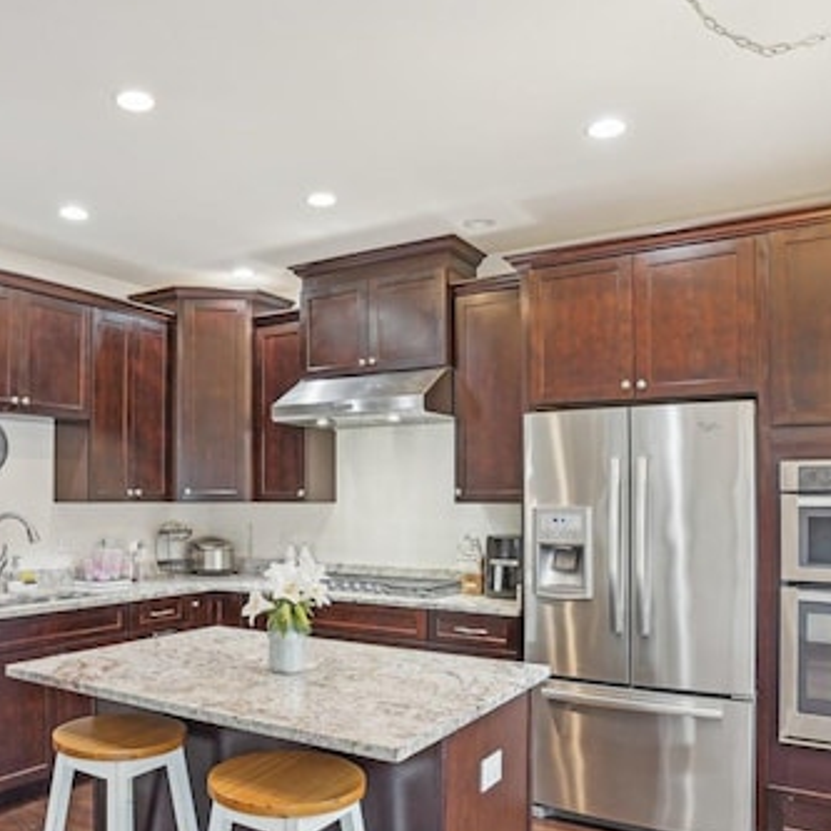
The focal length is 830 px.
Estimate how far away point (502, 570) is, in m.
4.250
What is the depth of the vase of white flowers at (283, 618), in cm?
247.2
